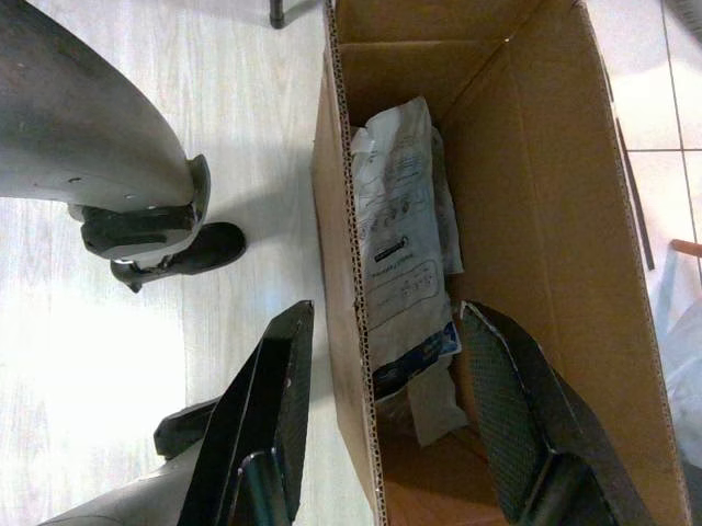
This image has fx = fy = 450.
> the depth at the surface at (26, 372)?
576 mm
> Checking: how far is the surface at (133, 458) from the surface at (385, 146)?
508 mm
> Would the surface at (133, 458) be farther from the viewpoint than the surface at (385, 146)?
Yes
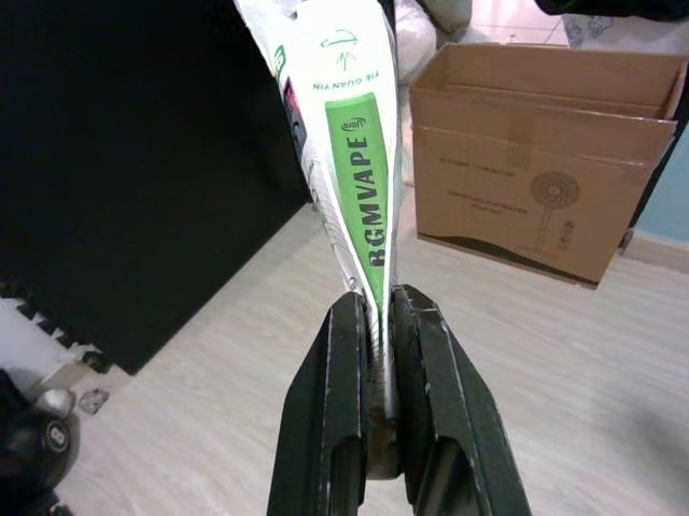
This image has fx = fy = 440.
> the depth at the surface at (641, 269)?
948 mm
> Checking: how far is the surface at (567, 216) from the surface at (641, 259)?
271 mm
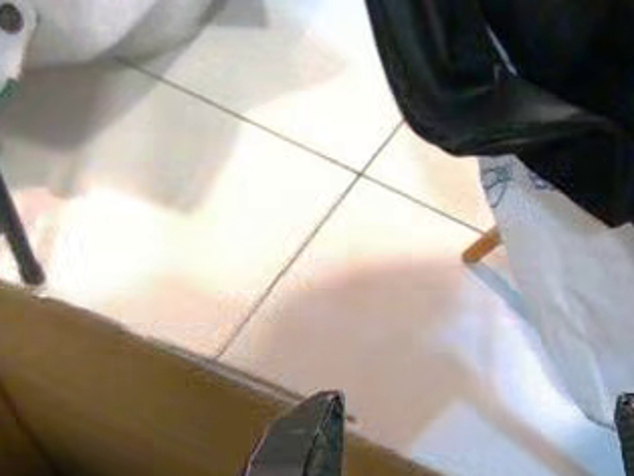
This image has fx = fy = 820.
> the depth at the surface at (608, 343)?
591 mm
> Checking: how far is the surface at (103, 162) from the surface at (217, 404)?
702 mm
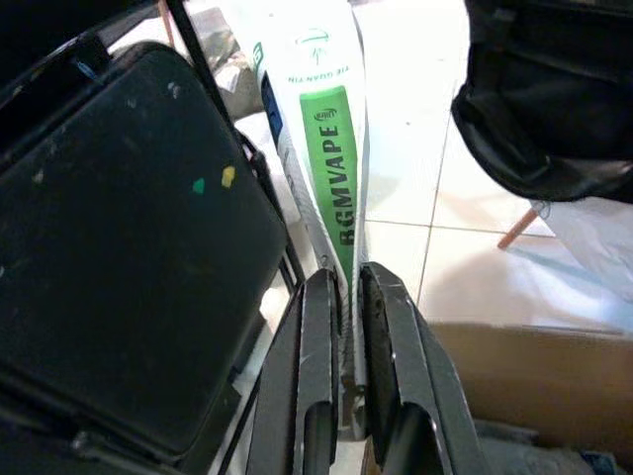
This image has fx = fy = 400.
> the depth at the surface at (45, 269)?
329 mm
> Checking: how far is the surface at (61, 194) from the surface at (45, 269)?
63 mm
